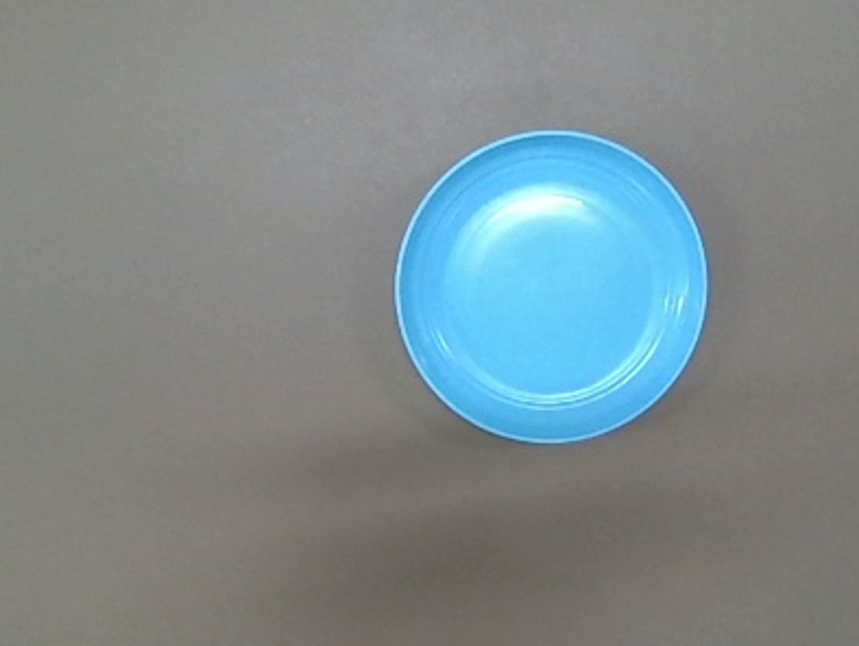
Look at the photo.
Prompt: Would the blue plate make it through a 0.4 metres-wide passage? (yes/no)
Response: yes

